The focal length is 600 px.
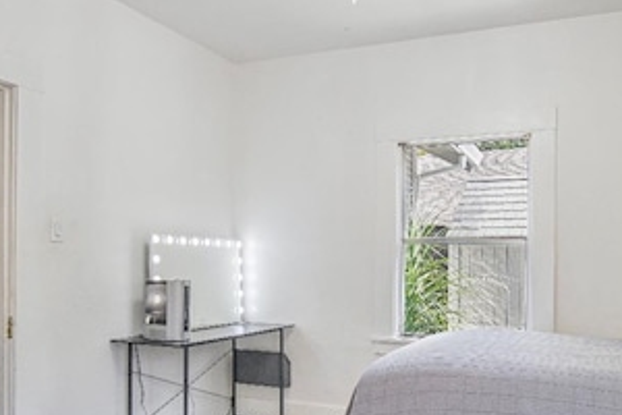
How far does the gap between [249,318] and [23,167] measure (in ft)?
6.17

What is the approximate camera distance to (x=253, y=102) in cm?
454

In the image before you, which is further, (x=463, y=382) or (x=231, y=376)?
(x=231, y=376)

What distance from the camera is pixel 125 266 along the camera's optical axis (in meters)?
3.57

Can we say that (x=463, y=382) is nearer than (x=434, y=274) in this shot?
Yes

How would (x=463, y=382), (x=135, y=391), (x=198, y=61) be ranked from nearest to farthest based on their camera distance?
(x=463, y=382) < (x=135, y=391) < (x=198, y=61)

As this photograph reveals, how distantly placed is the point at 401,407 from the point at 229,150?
9.10 feet

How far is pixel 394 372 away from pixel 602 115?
2.14 meters

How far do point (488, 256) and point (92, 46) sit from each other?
258 centimetres

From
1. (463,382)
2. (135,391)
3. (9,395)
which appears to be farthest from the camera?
(135,391)

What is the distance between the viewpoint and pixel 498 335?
2934mm

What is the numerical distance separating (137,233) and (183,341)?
76cm

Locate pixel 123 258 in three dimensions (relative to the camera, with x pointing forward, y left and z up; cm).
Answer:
(356, 106, -31)

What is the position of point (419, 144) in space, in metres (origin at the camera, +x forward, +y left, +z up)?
(3.98, -0.74, 0.41)

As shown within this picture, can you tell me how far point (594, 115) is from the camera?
341 cm

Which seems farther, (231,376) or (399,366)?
(231,376)

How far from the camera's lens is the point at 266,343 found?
4292mm

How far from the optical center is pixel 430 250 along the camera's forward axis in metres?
3.94

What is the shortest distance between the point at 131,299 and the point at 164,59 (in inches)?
59.3

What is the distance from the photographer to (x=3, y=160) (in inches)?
119

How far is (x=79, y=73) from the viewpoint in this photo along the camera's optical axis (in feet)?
11.1

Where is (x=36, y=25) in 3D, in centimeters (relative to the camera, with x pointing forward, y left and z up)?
(317, 130, 86)

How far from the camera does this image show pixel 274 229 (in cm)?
435
